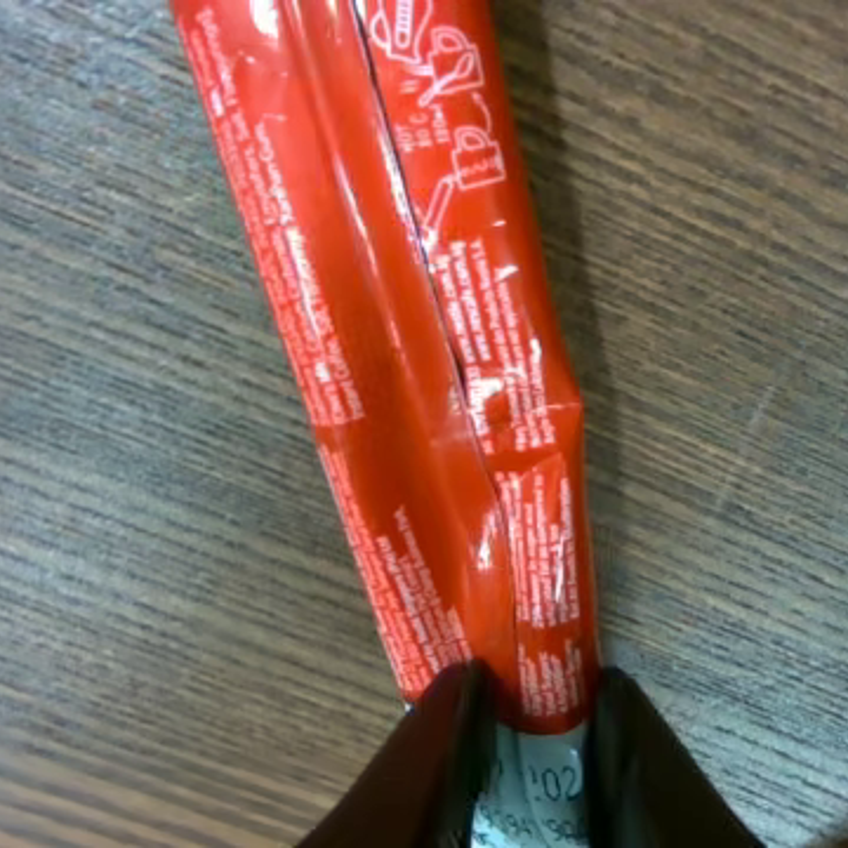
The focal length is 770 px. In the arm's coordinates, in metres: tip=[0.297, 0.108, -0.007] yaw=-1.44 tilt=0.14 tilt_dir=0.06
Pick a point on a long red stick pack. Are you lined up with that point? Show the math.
Long red stick pack: at (349, 85)
Spot straight below the gripper: (533, 701)
Error right in the picture: about -0.018 m
Error up in the picture: about 0.070 m
Picture right, in the arm's axes = (cos(yaw), sin(yaw)) = (cos(-1.44), sin(-1.44)) = (0.130, -0.991)
Picture up, in the arm's axes = (-sin(yaw), cos(yaw)) = (0.991, 0.130)
Move = error right * picture right + error up * picture up = -0.018 * (0.130, -0.991) + 0.070 * (0.991, 0.130) = (0.067, 0.027) m
Goal = tip + move = (0.297, 0.108) + (0.067, 0.027) = (0.364, 0.135) m
Length of the move = sqrt(0.067^2 + 0.027^2) = 0.072 m
Lined up (within 0.02 m)? 0.072 >= 0.02, so no
